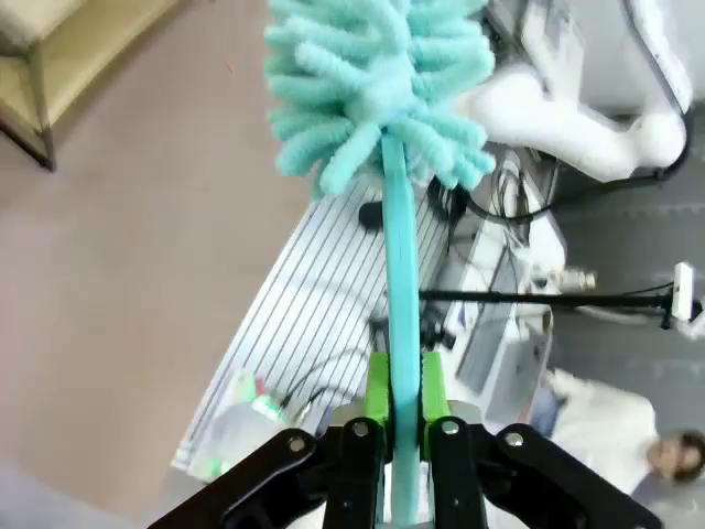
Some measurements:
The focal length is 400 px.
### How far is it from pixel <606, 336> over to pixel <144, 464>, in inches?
106.7

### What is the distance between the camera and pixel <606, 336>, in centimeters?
230.2

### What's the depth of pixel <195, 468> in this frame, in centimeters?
67.9

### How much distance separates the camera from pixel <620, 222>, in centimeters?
262.4

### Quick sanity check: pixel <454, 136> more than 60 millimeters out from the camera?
Yes

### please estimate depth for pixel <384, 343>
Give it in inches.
38.5

